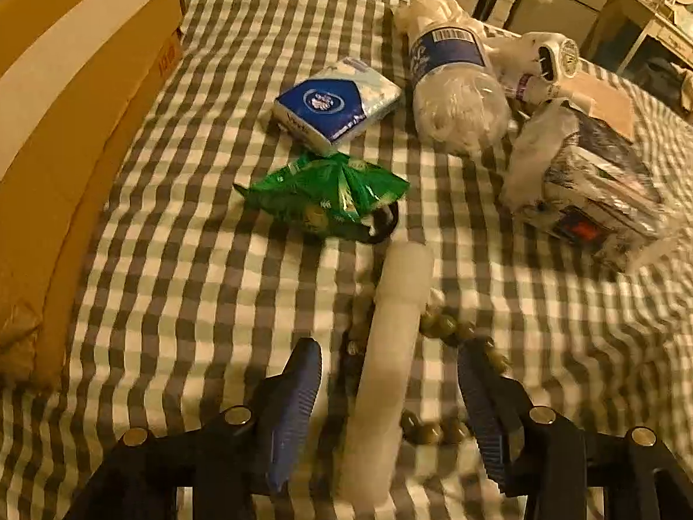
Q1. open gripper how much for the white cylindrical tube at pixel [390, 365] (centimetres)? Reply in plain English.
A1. Measured across, the white cylindrical tube at pixel [390, 365] comes to 2.0 centimetres.

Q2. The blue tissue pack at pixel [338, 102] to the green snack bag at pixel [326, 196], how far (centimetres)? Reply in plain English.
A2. Measured in 3D, the distance from the blue tissue pack at pixel [338, 102] to the green snack bag at pixel [326, 196] is 8.0 centimetres.

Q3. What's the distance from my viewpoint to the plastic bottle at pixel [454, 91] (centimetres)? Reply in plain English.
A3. The distance from the camera to the plastic bottle at pixel [454, 91] is 20.3 centimetres.

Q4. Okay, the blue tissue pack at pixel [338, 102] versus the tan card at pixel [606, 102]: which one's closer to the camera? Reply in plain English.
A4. When the blue tissue pack at pixel [338, 102] and the tan card at pixel [606, 102] are compared by distance to the camera, the closer is the blue tissue pack.

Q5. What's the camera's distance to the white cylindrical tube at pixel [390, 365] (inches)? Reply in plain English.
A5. The range from the camera to the white cylindrical tube at pixel [390, 365] is 5.7 inches.

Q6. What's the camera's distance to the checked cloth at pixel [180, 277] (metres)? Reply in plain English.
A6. The z-distance from the camera to the checked cloth at pixel [180, 277] is 0.157 metres.

